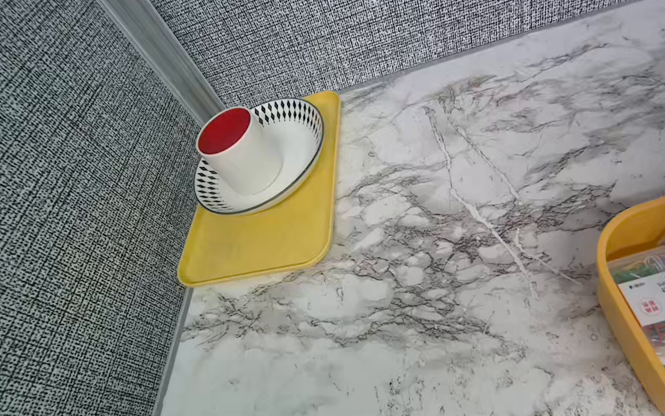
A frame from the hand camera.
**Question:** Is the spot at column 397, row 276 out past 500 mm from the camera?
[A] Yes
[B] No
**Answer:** B

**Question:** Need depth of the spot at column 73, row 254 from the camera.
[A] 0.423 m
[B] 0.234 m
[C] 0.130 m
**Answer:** A

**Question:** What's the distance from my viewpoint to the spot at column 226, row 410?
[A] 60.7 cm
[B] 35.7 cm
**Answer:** B

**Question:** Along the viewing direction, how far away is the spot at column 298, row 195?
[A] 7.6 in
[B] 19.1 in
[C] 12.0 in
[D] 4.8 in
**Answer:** B

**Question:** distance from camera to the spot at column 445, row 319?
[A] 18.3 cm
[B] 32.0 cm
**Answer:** B

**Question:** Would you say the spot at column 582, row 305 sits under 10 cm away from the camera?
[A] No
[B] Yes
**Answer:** A

